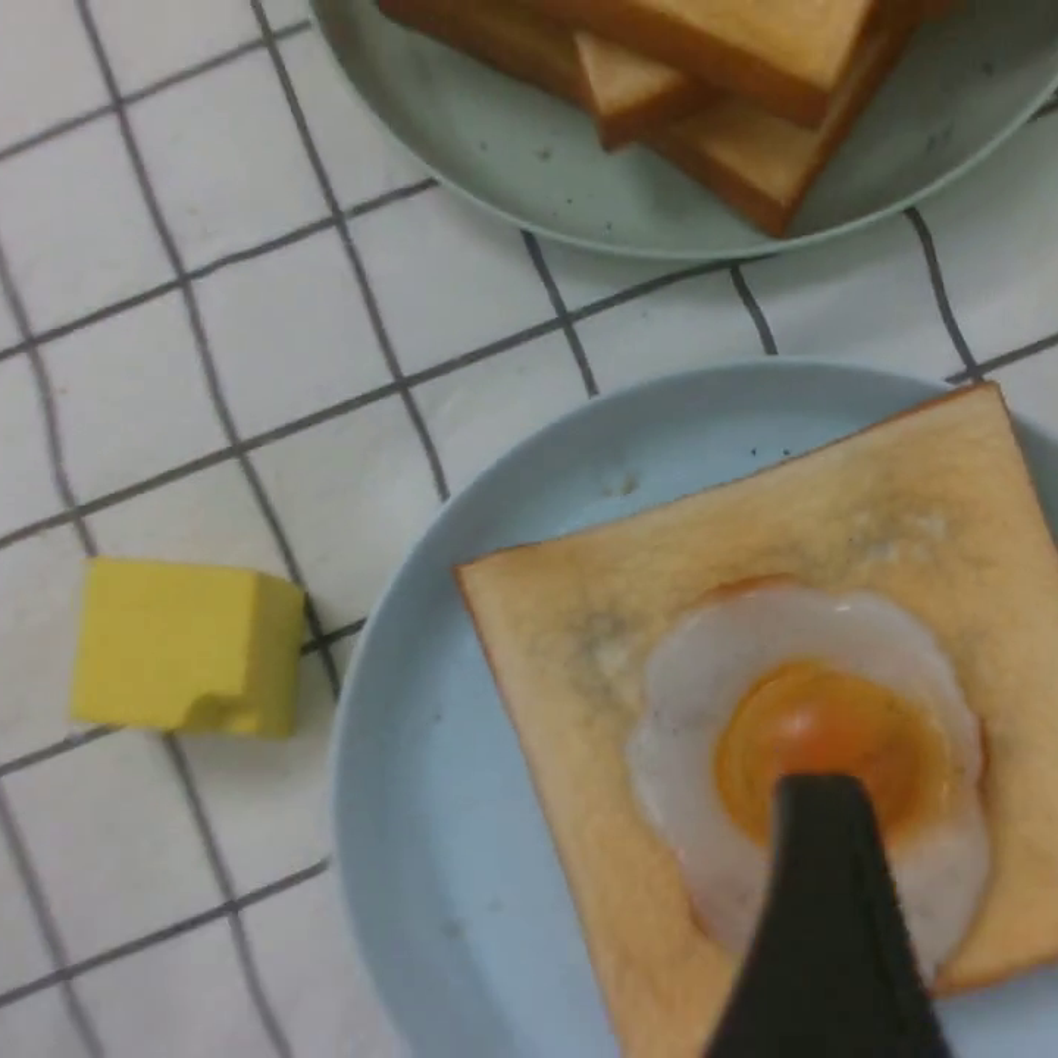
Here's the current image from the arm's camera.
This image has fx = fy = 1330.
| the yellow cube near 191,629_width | 4.4 centimetres. |
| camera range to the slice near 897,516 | 25.8 centimetres. |
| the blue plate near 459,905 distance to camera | 28.4 centimetres. |
